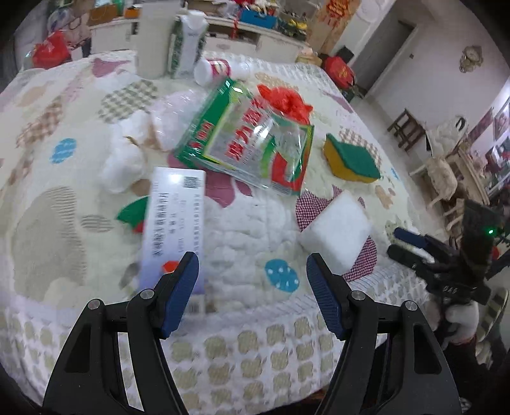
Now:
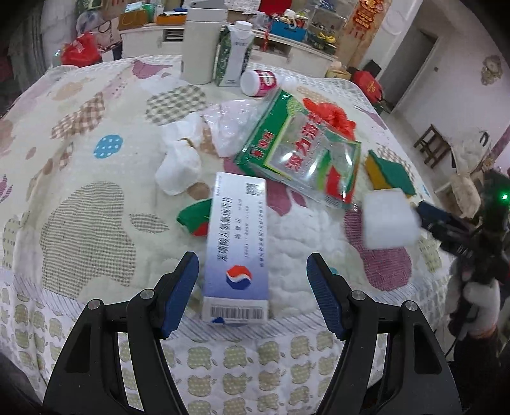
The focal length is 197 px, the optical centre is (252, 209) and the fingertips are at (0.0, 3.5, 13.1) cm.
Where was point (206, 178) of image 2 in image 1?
[150, 174]
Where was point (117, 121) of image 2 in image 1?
[72, 124]
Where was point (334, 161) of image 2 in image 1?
[279, 147]
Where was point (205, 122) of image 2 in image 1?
[150, 118]
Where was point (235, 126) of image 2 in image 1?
[177, 119]
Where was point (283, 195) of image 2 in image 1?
[227, 185]
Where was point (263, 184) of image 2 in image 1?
[202, 176]
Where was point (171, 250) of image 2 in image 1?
[116, 248]
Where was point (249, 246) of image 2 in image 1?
[184, 241]
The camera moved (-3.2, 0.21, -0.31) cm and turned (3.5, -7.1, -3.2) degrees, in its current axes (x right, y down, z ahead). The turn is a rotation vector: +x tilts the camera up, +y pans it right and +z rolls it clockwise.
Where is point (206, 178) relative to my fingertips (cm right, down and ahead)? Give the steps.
Same point in image 1: (150, 174)
Lens distortion: too large to triangulate
Depth by eye ~ 19.1 cm
Right of the camera = (x - centre x) * depth / focal length = (206 - 252) * 19.1 / 197 = -4.5 cm
Down from the camera = (y - centre y) * depth / focal length = (178 - 209) * 19.1 / 197 = -3.0 cm
From the fingertips = (right, down, depth) - fingertips = (-4.5, -3.0, 19.1) - (0.0, 3.5, 13.1) = (-4.5, -6.5, 6.0) cm
Would closing now pinch that exact spot? no
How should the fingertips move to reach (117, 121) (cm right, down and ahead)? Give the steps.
Same point in image 1: (72, 124)
Lens distortion: too large to triangulate
Depth by eye ~ 20.5 cm
Right of the camera ~ -18.7 cm
Down from the camera ~ -12.1 cm
From the fingertips = (right, down, depth) - fingertips = (-18.7, -12.1, 20.5) - (0.0, 3.5, 13.1) = (-18.7, -15.6, 7.4) cm
Would closing now pinch that exact spot? no
